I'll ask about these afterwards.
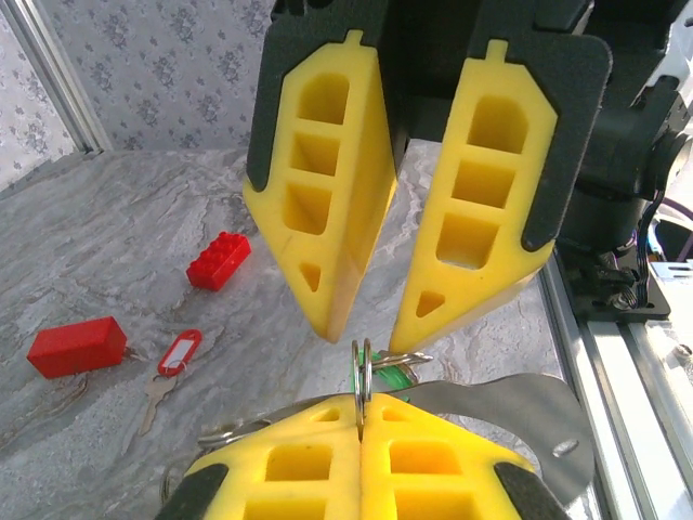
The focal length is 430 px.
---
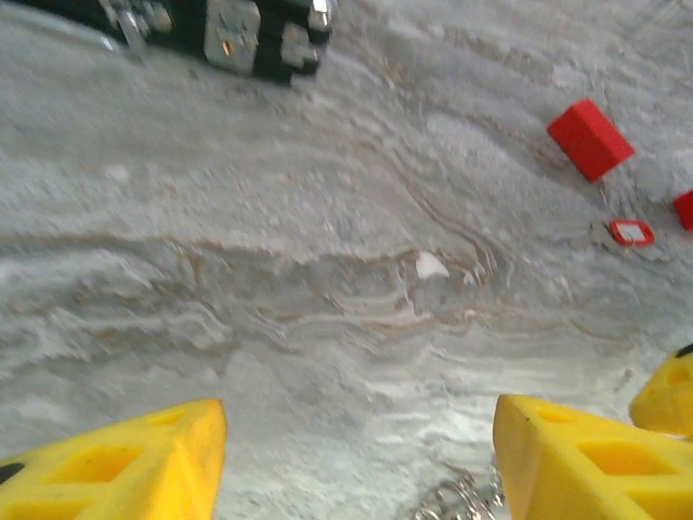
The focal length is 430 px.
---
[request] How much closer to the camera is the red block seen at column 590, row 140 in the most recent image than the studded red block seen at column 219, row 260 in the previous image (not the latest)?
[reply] 7.3 cm.
